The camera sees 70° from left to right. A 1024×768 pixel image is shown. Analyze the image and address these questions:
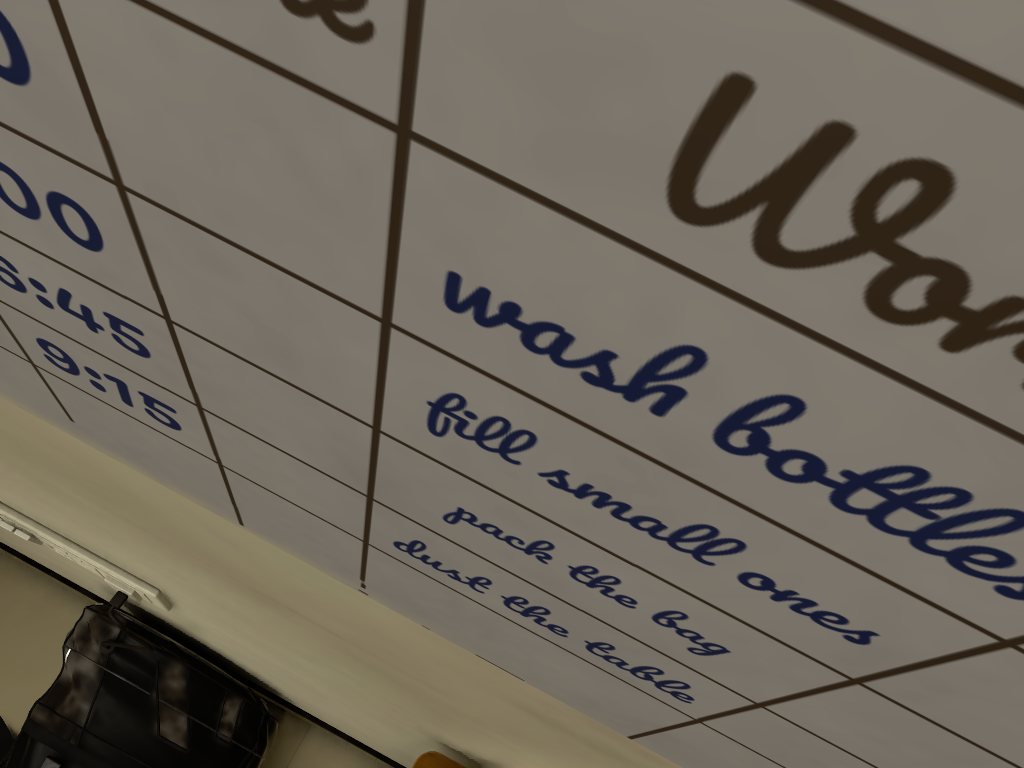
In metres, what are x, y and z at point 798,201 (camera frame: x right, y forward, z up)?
(0.052, 0.133, 0.033)

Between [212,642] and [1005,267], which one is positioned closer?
[1005,267]

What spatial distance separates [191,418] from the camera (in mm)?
377

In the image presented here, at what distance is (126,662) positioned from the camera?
48.37 inches

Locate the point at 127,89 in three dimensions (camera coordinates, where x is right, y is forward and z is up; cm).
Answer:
(-10.2, 19.3, 7.8)

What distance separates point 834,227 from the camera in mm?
134

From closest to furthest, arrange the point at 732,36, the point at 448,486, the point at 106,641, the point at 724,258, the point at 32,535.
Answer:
the point at 732,36 < the point at 724,258 < the point at 448,486 < the point at 32,535 < the point at 106,641

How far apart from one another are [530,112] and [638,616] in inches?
9.49

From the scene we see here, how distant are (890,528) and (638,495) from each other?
75 millimetres

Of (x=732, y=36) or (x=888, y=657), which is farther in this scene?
(x=888, y=657)

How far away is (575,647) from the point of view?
1.288 feet

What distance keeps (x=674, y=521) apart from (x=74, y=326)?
0.958 feet

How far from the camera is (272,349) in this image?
0.27 metres

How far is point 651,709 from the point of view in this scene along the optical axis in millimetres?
420

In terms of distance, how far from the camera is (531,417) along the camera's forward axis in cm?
23.1

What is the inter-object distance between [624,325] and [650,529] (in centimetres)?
10.1

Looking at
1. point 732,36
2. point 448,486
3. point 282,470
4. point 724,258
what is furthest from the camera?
point 282,470

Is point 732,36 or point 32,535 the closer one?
point 732,36

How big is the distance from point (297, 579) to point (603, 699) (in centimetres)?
25.5

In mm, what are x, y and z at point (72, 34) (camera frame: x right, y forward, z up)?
(-112, 185, 89)

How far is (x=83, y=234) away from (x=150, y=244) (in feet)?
0.12

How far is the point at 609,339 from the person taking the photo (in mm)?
186

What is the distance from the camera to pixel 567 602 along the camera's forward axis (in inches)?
13.59
